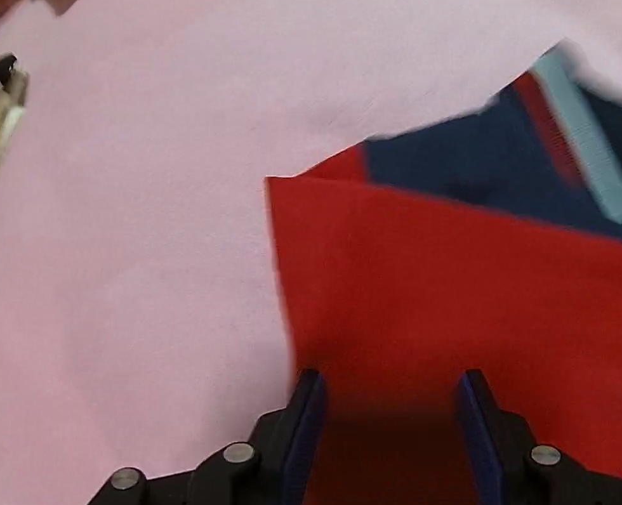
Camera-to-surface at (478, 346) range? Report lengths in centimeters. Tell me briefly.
About 11.5 cm.

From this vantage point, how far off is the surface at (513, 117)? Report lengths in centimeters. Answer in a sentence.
The surface at (513, 117) sits about 12.6 cm away.

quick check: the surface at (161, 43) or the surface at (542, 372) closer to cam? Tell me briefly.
Going with the surface at (542, 372).

